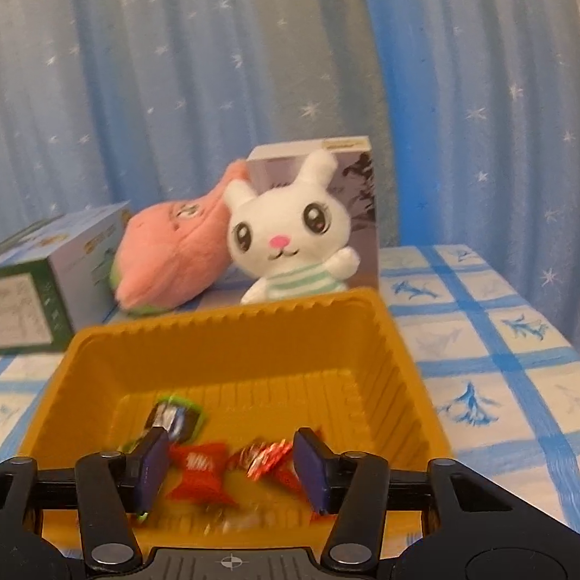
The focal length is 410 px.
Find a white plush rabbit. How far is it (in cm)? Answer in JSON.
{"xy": [287, 234], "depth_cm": 35.7}
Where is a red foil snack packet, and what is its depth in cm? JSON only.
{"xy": [203, 462], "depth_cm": 26.5}
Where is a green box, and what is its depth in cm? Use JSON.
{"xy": [40, 285], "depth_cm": 43.6}
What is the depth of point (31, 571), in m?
0.049
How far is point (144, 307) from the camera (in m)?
0.457
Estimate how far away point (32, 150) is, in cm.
74.8
